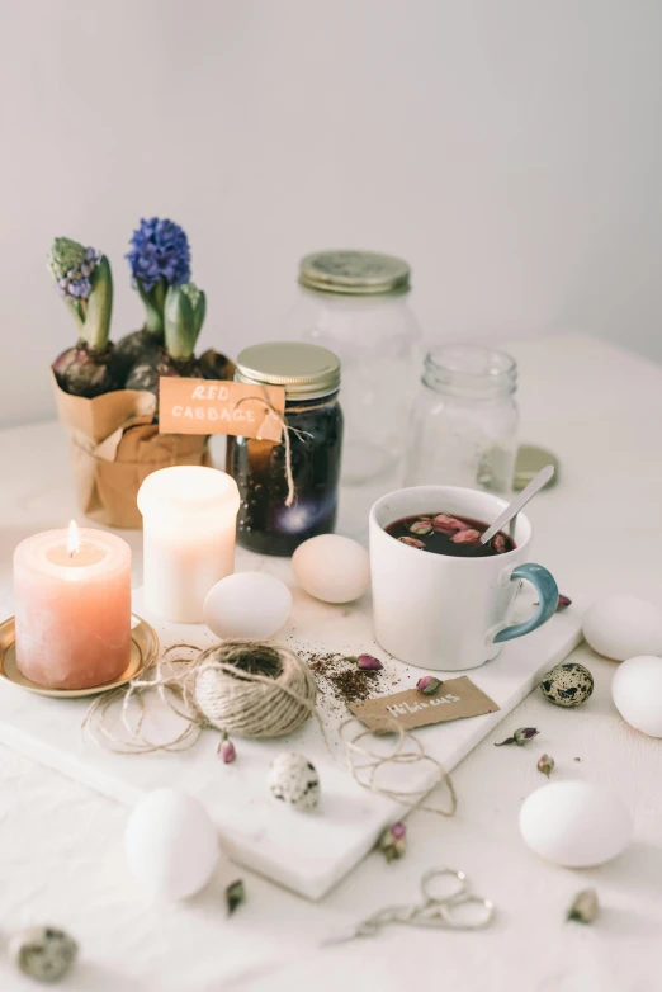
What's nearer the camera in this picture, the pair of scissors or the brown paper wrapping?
The pair of scissors

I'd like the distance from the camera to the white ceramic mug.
Roughly 956 millimetres

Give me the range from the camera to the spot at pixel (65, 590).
Roughly 905 millimetres

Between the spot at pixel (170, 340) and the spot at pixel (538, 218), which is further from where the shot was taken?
The spot at pixel (538, 218)

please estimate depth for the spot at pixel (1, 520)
Roughly 1137 millimetres

